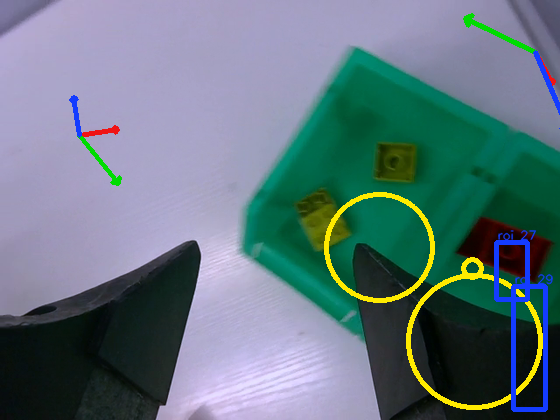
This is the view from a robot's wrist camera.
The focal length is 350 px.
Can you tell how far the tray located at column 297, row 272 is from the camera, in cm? Approximately 26.9 cm
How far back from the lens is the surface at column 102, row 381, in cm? Approximately 7.4 cm
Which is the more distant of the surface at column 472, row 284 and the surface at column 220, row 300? The surface at column 220, row 300
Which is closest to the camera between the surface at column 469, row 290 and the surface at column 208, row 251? The surface at column 469, row 290
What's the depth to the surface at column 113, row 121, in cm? Approximately 36.5 cm
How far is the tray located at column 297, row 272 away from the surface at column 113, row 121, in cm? Approximately 26.0 cm
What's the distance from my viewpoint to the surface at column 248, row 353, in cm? Approximately 31.6 cm
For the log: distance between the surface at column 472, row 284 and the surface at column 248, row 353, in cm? Approximately 20.3 cm
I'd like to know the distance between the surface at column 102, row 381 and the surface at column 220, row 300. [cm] Approximately 25.7 cm
